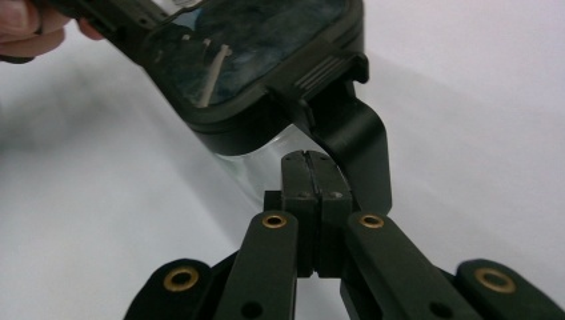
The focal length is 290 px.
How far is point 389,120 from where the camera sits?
17.3cm

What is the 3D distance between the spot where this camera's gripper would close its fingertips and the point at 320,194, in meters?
0.034

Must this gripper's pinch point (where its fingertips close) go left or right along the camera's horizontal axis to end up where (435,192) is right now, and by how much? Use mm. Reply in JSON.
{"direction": "right", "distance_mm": 68}

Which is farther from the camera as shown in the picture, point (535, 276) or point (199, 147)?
point (199, 147)

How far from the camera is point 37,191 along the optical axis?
226 millimetres

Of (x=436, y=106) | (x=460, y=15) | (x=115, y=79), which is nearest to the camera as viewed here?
(x=436, y=106)

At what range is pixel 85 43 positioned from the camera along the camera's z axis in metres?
0.335

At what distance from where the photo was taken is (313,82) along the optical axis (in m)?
0.094

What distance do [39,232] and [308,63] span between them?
225mm

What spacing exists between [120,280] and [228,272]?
0.140 m

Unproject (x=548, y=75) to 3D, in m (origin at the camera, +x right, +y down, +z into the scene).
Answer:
(0.149, -0.047, 0.161)

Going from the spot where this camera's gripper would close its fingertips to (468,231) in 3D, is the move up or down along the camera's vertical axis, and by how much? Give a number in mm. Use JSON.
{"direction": "down", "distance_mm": 26}

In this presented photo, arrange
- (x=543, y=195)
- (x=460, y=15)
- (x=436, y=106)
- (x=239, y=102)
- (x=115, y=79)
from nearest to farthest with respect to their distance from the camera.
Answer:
1. (x=239, y=102)
2. (x=543, y=195)
3. (x=436, y=106)
4. (x=460, y=15)
5. (x=115, y=79)

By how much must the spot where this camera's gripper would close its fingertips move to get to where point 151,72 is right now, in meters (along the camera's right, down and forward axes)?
(-0.064, -0.043, 0.008)

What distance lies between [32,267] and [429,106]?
272 millimetres

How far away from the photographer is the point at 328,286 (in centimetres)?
13.6

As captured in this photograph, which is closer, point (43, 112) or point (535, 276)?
point (535, 276)

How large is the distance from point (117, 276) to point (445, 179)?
0.190 m

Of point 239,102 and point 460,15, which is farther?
point 460,15

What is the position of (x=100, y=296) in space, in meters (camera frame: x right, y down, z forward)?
(-0.104, 0.079, 0.165)

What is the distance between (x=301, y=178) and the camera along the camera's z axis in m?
0.086

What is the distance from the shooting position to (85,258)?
18.2 centimetres

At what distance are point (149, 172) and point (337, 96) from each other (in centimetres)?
15.5

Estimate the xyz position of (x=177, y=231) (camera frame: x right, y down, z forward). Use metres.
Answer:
(-0.062, 0.043, 0.173)

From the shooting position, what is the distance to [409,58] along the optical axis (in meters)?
0.194

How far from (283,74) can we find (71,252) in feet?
0.610

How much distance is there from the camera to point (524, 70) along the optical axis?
0.547 ft
